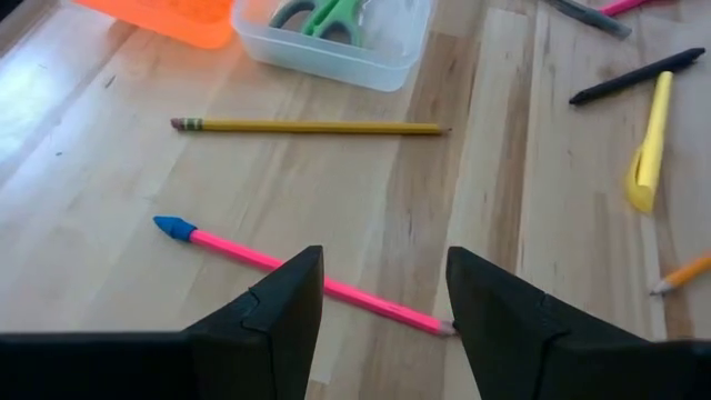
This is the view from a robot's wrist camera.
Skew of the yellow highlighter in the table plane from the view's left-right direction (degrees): 62
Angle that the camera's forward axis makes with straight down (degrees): 27
